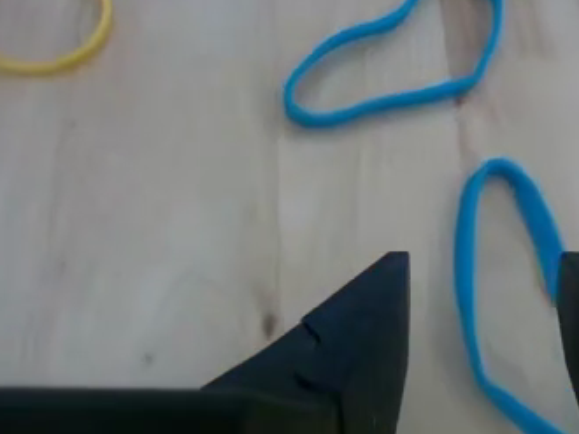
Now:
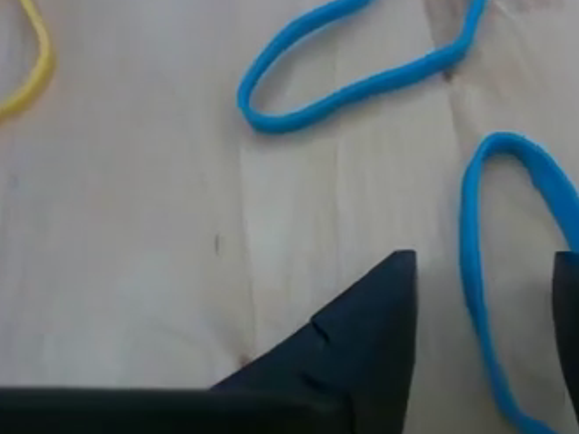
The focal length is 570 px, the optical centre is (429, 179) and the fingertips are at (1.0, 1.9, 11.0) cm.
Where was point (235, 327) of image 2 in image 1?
[265, 293]
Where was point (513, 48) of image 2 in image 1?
[512, 87]
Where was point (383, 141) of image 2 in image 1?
[399, 149]
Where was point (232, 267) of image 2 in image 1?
[265, 240]
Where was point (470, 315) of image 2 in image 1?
[460, 315]
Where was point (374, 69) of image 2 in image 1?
[400, 86]
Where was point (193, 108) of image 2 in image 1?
[239, 93]
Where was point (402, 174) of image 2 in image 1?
[413, 181]
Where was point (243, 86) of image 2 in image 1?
[288, 82]
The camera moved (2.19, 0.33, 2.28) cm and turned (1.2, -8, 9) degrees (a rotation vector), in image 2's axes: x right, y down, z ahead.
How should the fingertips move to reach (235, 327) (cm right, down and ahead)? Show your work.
Match in image 1: (265, 293)
Lens distortion: small
Corrected for the turn = (265, 293) rotated by (-1.2, 8, -9) degrees = (368, 320)
Parallax in x = 368 - 235 = 133 px
Pixels from centre = 368 - 429 = -61 px
Depth = (focal length * move right - pixels from centre * move ahead) / parallax = (570 * 2.19 - (-61) * 2.28) / 133 = (1248.3 - (-139.08)) / 133 = 1387.38 / 133 = 10.4 cm
Right of the camera = (x - centre x) * depth / focal length = (235 - 429) * 10.4 / 570 = -3.5 cm
Down from the camera = (y - centre y) * depth / focal length = (327 - 179) * 10.4 / 570 = 2.7 cm
Offset = (right, down, depth) - fingertips = (-3.5, 2.7, 10.4) - (1.0, 1.9, 11.0) = (-4.5, 0.8, -0.6) cm
Would closing now pinch that exact spot? maybe
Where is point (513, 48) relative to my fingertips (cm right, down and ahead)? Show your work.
Match in image 1: (512, 87)
Lens distortion: small
Corrected for the turn = (512, 87) rotated by (-1.2, 8, -9) degrees = (580, 78)
Parallax in x = 580 - 513 = 67 px
Pixels from centre = 580 - 429 = 151 px
Depth = (focal length * move right - pixels from centre * move ahead) / parallax = (570 * 2.19 - 151 * 2.28) / 67 = (1248.3 - 344.28) / 67 = 904.02 / 67 = 13.5 cm
Right of the camera = (x - centre x) * depth / focal length = (513 - 429) * 13.5 / 570 = 2.0 cm
Down from the camera = (y - centre y) * depth / focal length = (48 - 179) * 13.5 / 570 = -3.1 cm
Offset = (right, down, depth) - fingertips = (2.0, -3.1, 13.5) - (1.0, 1.9, 11.0) = (1.0, -5.0, 2.5) cm
Would closing now pinch that exact spot? no
